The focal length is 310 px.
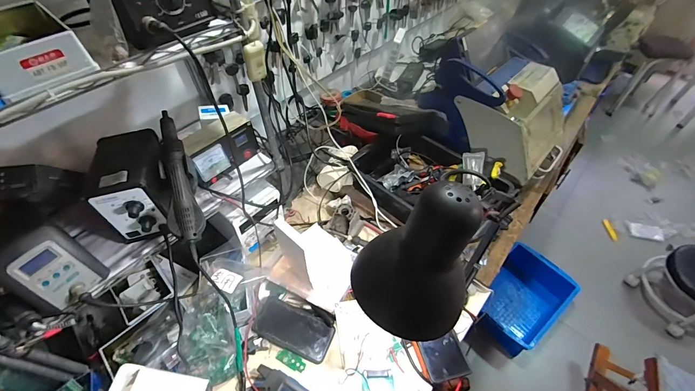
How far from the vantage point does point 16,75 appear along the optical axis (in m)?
0.332

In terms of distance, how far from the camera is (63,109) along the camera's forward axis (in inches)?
24.00

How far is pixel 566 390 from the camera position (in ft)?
3.923

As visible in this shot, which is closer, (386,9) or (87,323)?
(87,323)

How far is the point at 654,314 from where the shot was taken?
4.356 feet

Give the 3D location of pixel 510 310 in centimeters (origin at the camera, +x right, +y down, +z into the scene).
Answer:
(73.3, 51.5, 139.1)

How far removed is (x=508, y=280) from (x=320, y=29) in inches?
51.35

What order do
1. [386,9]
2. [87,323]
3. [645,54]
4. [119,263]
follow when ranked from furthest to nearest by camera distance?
1. [645,54]
2. [386,9]
3. [87,323]
4. [119,263]

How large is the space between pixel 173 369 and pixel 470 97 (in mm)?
860

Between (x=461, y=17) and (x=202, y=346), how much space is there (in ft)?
5.649

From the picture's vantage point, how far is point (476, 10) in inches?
59.42

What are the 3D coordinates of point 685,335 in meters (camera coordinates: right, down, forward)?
(1.402, 0.579, 1.286)

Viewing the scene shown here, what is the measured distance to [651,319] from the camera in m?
1.326

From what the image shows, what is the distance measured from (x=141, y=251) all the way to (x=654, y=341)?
1.876 meters

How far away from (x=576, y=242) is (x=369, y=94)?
150.6 cm

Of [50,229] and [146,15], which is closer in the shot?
[146,15]

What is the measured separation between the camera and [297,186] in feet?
3.035

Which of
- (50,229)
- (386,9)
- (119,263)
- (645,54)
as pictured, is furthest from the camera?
(645,54)

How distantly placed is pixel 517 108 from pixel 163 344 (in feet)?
3.012

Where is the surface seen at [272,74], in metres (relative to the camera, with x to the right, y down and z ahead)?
(-0.210, -0.337, 0.866)

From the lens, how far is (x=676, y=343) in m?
1.285

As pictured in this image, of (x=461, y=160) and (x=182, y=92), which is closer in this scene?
(x=182, y=92)

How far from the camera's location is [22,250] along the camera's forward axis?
44.4cm
